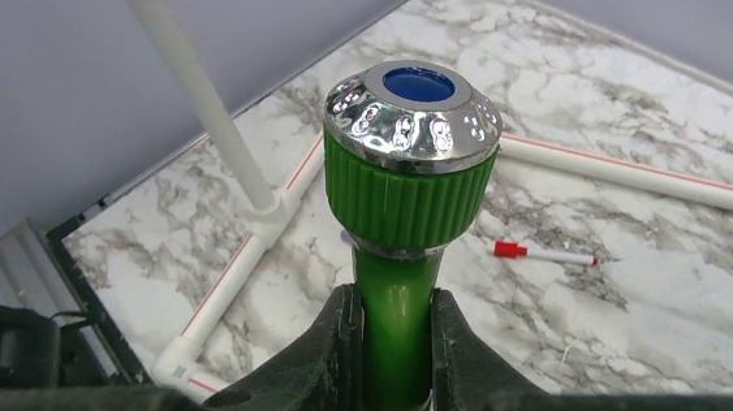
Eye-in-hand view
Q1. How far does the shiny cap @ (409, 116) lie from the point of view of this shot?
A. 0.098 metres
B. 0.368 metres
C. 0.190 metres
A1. A. 0.098 metres

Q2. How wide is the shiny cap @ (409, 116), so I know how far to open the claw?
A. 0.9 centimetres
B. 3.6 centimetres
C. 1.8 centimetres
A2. B. 3.6 centimetres

